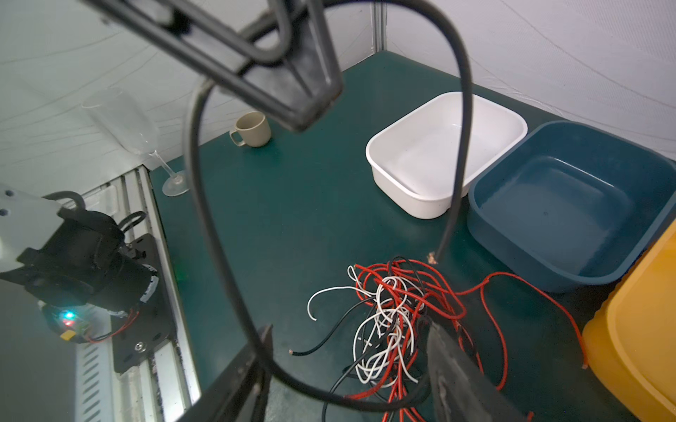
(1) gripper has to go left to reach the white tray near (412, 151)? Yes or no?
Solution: No.
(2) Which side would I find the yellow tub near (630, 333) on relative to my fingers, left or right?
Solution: Right!
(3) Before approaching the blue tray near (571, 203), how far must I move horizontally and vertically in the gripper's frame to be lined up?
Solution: It's 33.3cm right and 7.1cm down in the gripper's frame.
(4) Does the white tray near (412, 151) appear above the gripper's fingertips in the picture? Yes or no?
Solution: Yes.
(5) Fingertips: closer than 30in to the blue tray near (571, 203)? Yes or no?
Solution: Yes.
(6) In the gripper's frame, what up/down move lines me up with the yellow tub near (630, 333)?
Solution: You'd move 14.1cm down.
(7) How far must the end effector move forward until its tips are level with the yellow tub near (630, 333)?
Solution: 10.0cm forward.
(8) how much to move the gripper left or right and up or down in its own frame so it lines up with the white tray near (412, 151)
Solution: Go 12.7cm right and 3.6cm down.
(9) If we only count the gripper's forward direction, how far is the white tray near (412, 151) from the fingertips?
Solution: Close to 38.9cm.
